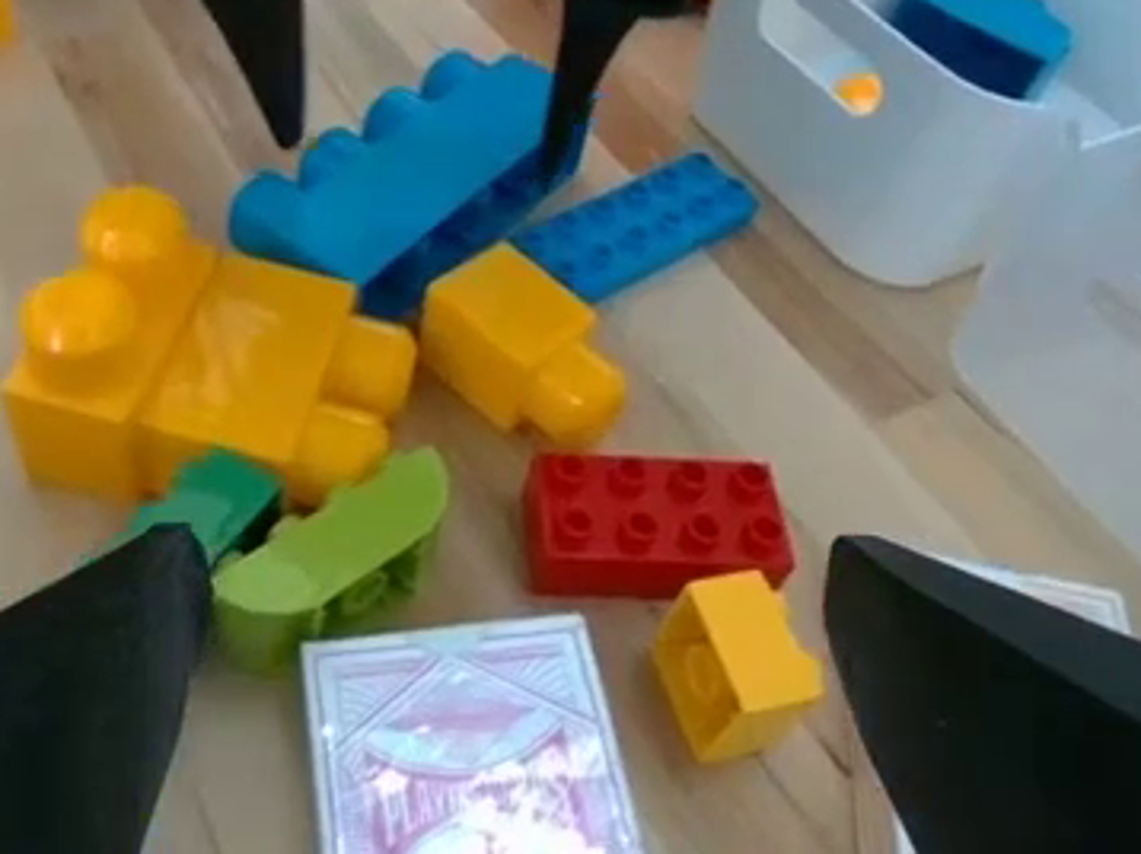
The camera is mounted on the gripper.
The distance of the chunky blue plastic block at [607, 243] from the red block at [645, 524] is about 11.0 centimeters.
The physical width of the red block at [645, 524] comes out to 3.5 centimeters.
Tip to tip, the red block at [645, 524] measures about 6.5 centimeters.
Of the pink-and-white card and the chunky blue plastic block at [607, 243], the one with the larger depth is the chunky blue plastic block.
